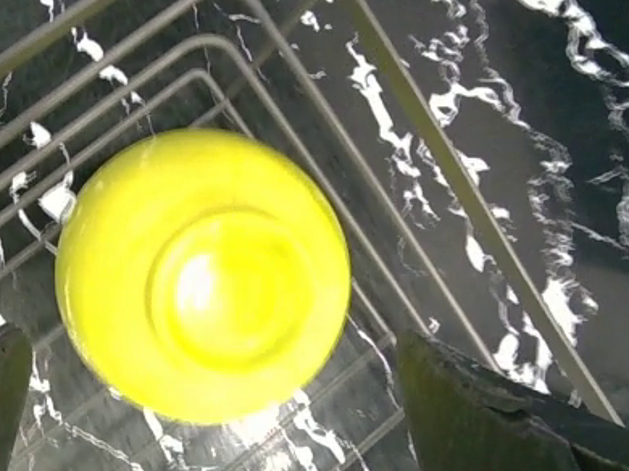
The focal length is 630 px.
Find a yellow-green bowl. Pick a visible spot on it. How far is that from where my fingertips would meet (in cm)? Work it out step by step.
Where the fingertips would meet: pixel (216, 342), depth ≈ 14.9 cm
Yellow-green bowl: pixel (202, 279), depth ≈ 18.8 cm
Ahead = object depth − fingertip depth = 18.8 − 14.9 = 3.9 cm
Right of the fingertips ≈ -0.5 cm
Down from the fingertips ≈ -1.4 cm
Straight-line distance = √(ahead² + right² + down²) = √(3.9² + (-0.5)² + (-1.4)²) = 4.2 cm
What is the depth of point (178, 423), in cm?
27.7
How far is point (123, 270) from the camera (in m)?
0.195
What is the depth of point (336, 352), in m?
0.290
